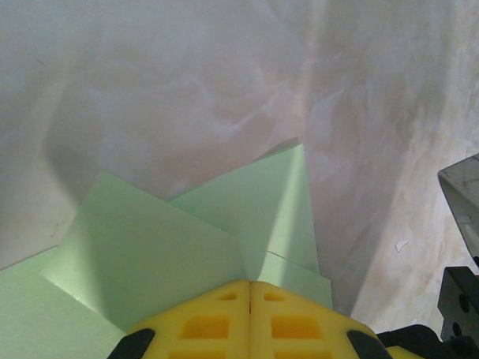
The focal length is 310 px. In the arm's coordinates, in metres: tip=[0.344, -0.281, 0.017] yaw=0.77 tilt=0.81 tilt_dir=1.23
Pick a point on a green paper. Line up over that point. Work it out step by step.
Green paper: at (136, 256)
Going straight down, the gripper lands at: (244, 294)
Gap right in the picture ≈ -0.034 m
Gap up in the picture ≈ 0.021 m
Picture right, in the arm's axes = (cos(yaw), sin(yaw)) = (cos(0.77), sin(0.77)) = (0.718, 0.696)
Picture up, in the arm's axes = (-sin(yaw), cos(yaw)) = (-0.696, 0.718)
Move = gap right · picture right + gap up · picture up = -0.034 · (0.718, 0.696) + 0.021 · (-0.696, 0.718) = (-0.039, -0.009) m
Goal = tip + move = (0.344, -0.281) + (-0.039, -0.009) = (0.305, -0.290) m
Distance to move = √((-0.039)² + (-0.009)²) = 0.040 m
Lined up before the move (within 0.02 m)? 0.040 ≥ 0.02, so no
